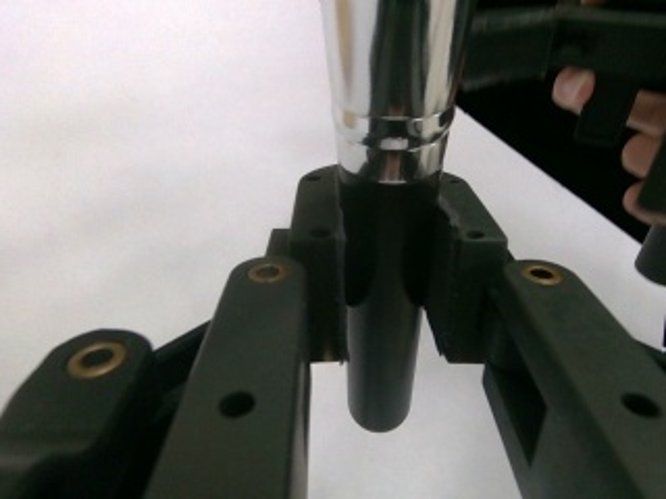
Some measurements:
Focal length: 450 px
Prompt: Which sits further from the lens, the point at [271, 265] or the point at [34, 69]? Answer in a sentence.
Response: The point at [34, 69] is further.

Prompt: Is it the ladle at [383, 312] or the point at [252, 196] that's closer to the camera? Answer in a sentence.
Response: That would be the ladle at [383, 312].

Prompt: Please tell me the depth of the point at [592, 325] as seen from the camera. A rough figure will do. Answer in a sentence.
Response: It's 0.06 m away.

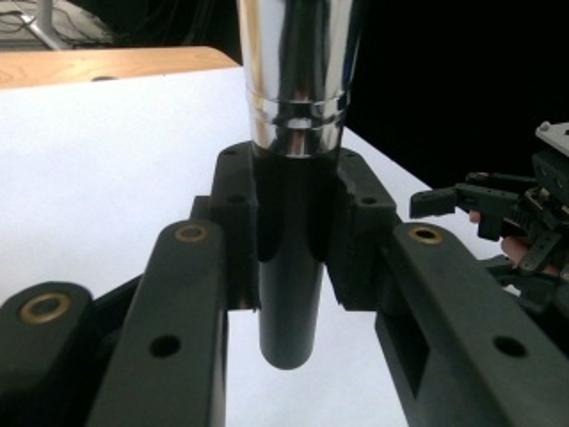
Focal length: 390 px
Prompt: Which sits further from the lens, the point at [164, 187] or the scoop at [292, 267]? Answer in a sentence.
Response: The point at [164, 187] is further.

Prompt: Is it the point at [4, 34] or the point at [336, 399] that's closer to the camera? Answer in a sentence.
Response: That would be the point at [336, 399].

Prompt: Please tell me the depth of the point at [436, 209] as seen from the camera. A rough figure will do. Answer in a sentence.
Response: It's 0.35 m away.

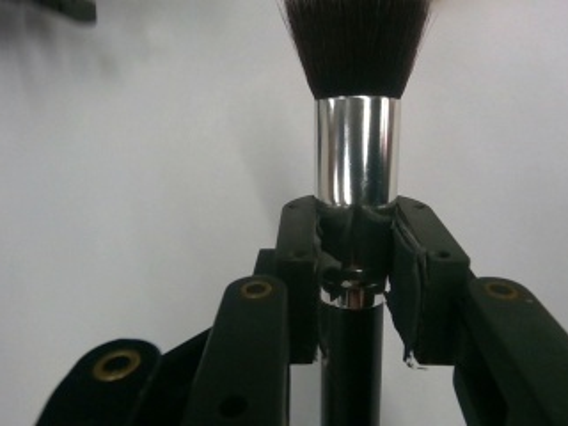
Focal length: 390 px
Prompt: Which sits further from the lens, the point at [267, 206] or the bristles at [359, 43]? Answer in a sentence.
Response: The point at [267, 206] is further.

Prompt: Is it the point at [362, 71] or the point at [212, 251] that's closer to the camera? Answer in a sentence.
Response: That would be the point at [362, 71].

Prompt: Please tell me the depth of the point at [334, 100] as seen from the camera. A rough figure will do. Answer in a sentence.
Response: It's 0.08 m away.

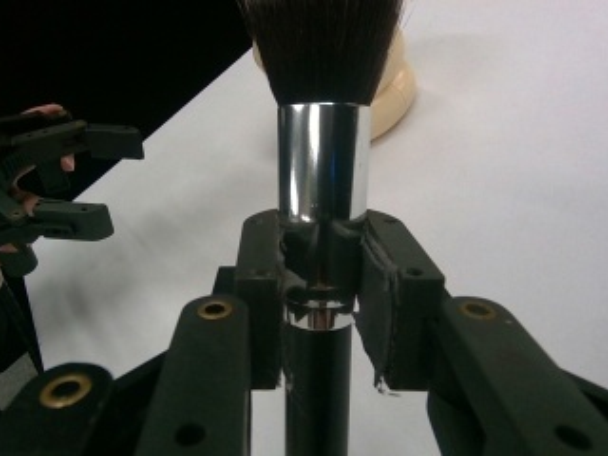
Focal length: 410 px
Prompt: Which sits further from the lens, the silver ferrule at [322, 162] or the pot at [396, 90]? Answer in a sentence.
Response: The pot is further.

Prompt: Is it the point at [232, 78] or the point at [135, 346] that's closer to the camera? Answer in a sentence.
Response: That would be the point at [135, 346].

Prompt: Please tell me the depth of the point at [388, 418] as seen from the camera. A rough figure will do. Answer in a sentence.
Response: It's 0.19 m away.

